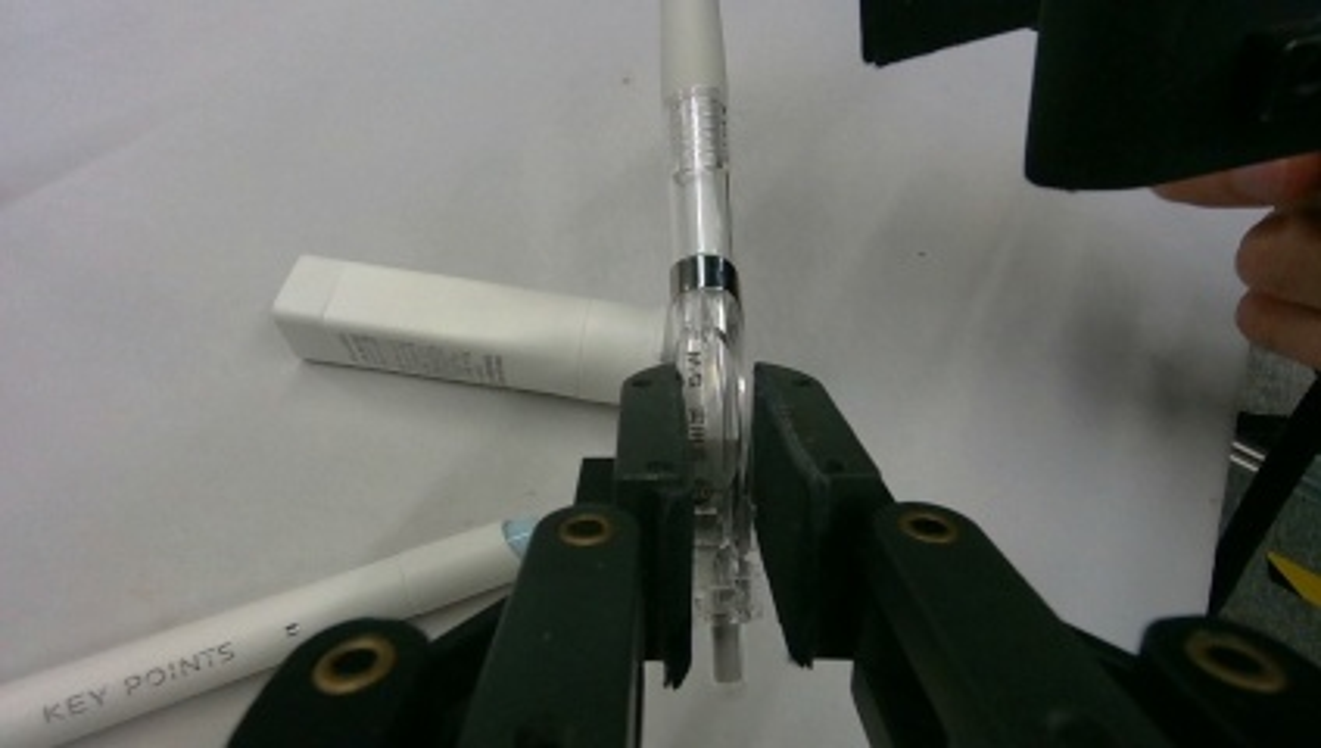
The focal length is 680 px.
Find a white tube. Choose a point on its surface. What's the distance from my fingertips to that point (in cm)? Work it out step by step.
Where the fingertips would meet: at (717, 419), depth ≈ 11.4 cm
White tube: at (372, 319), depth ≈ 15.2 cm
Forward = object depth - fingertip depth = 15.2 - 11.4 = 3.8 cm
Right of the fingertips ≈ -7.5 cm
Down from the fingertips ≈ -2.0 cm
Total distance = √(forward² + right² + down²) = √(3.8² + (-7.5)² + (-2.0)²) = 8.6 cm
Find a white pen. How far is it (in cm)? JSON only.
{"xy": [66, 702], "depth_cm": 11.6}
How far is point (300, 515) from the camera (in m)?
0.147
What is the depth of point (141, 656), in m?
0.119
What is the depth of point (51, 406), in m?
0.152
